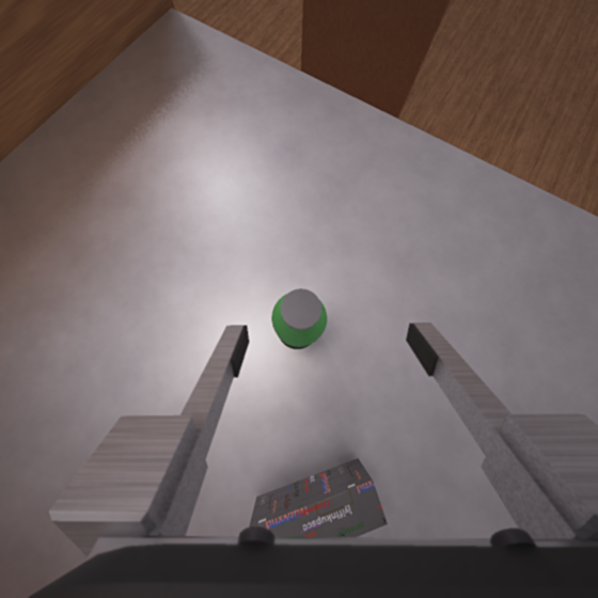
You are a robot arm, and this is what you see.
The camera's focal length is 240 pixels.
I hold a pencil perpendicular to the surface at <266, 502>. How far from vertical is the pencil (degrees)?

90 degrees

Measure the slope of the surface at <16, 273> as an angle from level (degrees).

0 degrees

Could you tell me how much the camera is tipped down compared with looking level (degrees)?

76 degrees

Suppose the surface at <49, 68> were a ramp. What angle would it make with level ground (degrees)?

90 degrees

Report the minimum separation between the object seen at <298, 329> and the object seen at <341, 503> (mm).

137 millimetres

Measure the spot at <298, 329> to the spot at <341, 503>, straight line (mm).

177 millimetres

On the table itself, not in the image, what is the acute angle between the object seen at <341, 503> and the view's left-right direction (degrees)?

18 degrees

